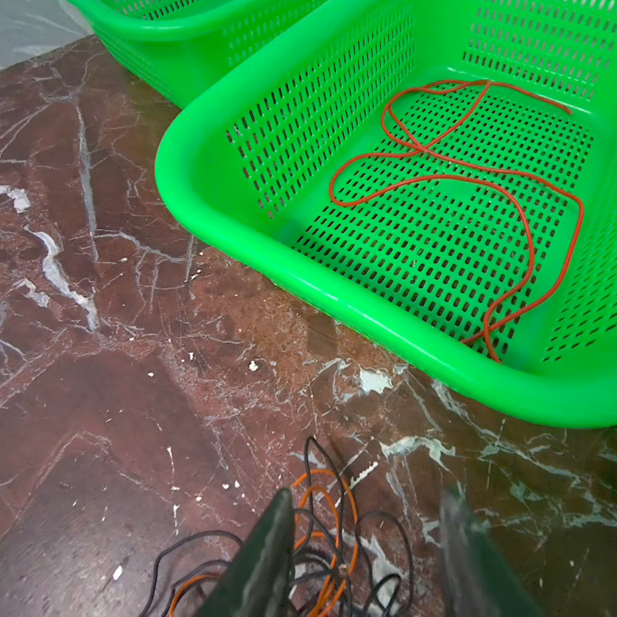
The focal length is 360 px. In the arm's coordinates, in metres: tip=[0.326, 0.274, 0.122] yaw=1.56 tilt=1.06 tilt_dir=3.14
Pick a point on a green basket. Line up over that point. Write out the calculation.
Green basket: pixel (405, 263)
Where the gripper would land: (362, 532)
Gap right in the picture ≈ 0.033 m
Gap up in the picture ≈ 0.156 m
Picture right, in the arm's axes = (cos(yaw), sin(yaw)) = (cos(1.56), sin(1.56)) = (0.011, 1.000)
Picture up, in the arm's axes = (-sin(yaw), cos(yaw)) = (-1.000, 0.011)
Move = gap right * picture right + gap up * picture up = 0.033 * (0.011, 1.000) + 0.156 * (-1.000, 0.011) = (-0.156, 0.035) m
Goal = tip + move = (0.326, 0.274) + (-0.156, 0.035) = (0.170, 0.309) m
Distance to move = sqrt((-0.156)^2 + 0.035^2) = 0.160 m
Lined up to begin with (within 0.02 m)? 0.160 >= 0.02, so no
